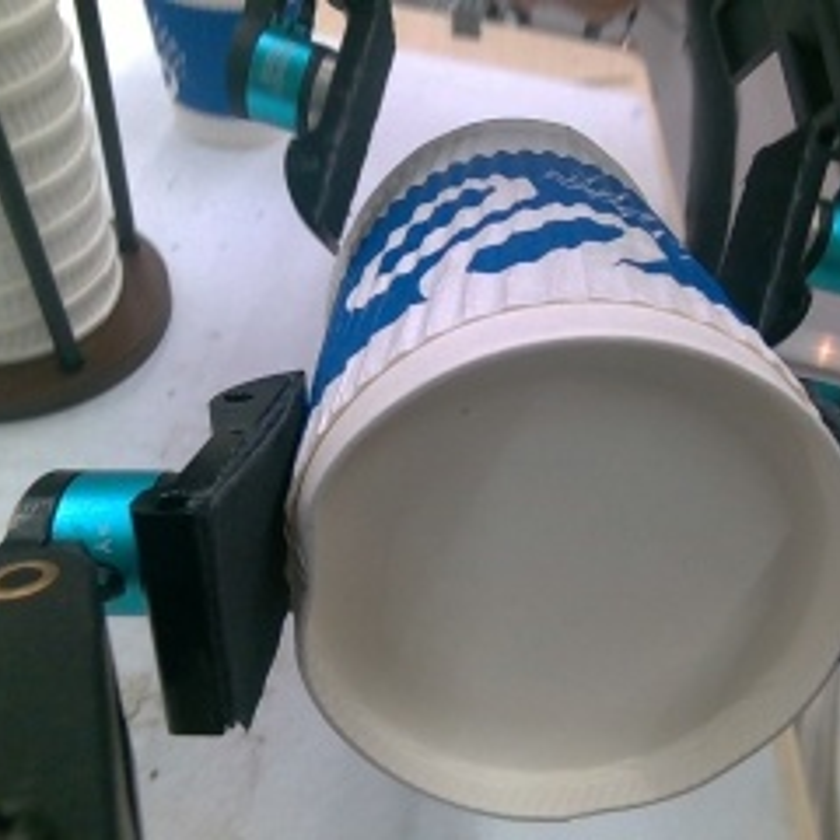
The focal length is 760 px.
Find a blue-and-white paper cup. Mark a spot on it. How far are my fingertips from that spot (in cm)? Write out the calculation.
Where the fingertips would meet: at (539, 461), depth ~ 11.2 cm
Blue-and-white paper cup: at (575, 509), depth ~ 7.7 cm
Forward = object depth - fingertip depth = 7.7 - 11.2 = -3.5 cm
Right of the fingertips ~ 0.0 cm
Down from the fingertips ~ 0.3 cm
Distance = sqrt(forward**2 + right**2 + down**2) = sqrt((-3.5)**2 + 0.0**2 + 0.3**2) = 3.5 cm
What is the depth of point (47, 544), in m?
0.073
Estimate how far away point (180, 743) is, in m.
0.189
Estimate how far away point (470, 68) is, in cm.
47.7
